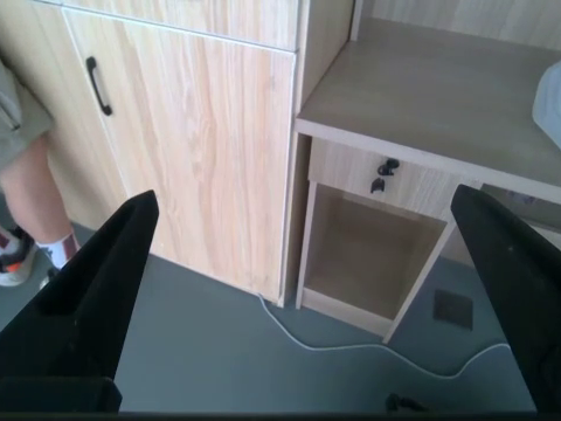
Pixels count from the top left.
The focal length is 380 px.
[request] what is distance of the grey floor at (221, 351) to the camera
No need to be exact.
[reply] Roughly 98 cm.
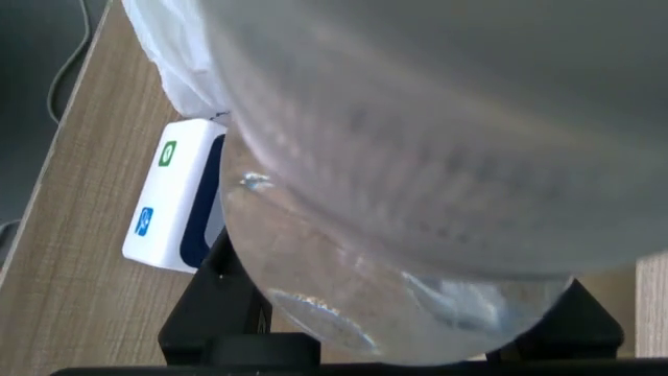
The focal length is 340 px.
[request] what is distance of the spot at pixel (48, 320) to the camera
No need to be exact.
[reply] Roughly 21 cm.
